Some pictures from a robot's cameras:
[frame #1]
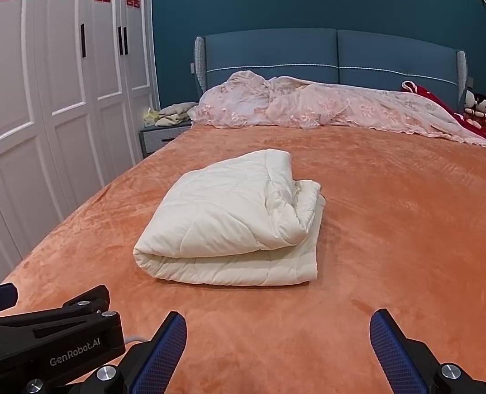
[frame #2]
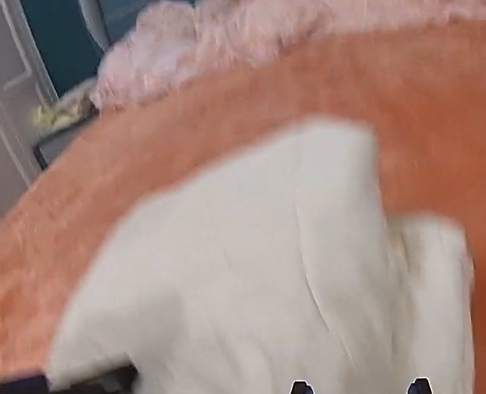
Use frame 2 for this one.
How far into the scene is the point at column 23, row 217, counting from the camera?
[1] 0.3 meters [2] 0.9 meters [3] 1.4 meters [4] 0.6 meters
2
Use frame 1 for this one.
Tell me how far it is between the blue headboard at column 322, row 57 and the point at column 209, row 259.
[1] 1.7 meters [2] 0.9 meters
1
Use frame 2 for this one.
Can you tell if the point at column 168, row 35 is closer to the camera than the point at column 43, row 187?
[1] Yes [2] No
2
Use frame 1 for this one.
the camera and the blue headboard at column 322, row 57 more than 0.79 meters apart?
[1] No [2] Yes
2
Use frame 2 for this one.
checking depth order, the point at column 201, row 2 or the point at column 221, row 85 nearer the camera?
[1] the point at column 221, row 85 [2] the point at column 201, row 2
1
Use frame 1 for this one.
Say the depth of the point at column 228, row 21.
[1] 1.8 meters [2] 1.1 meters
1
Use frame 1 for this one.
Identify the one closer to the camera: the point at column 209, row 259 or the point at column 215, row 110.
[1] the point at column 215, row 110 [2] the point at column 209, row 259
2
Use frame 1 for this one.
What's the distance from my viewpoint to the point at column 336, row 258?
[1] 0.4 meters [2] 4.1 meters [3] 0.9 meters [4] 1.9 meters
1
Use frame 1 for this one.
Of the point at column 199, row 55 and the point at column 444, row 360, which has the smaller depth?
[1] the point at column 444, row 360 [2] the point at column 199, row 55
1
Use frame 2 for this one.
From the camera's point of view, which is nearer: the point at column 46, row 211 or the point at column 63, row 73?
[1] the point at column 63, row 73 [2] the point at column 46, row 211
2
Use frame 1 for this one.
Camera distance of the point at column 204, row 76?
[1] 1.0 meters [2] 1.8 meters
2
